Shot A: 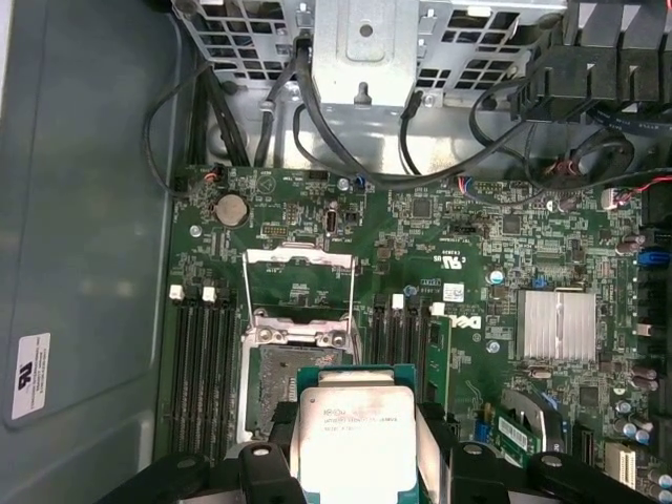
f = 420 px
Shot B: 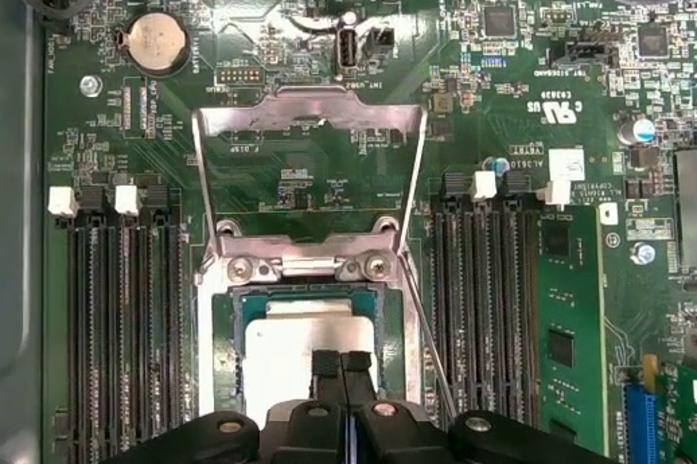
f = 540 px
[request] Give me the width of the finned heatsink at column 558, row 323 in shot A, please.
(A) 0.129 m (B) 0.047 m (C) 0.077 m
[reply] (B)
